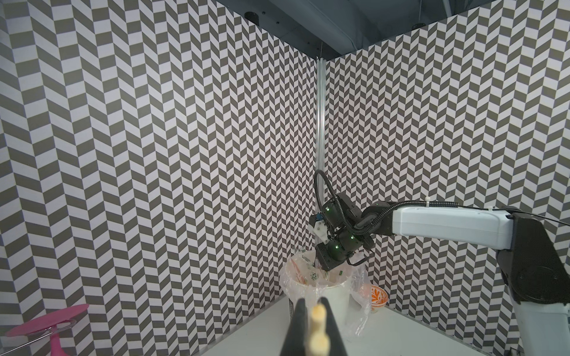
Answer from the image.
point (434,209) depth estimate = 34.7 cm
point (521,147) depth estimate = 50.9 cm
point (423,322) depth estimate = 70.7 cm
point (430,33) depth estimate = 59.7 cm
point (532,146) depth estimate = 49.6 cm
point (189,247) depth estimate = 55.5 cm
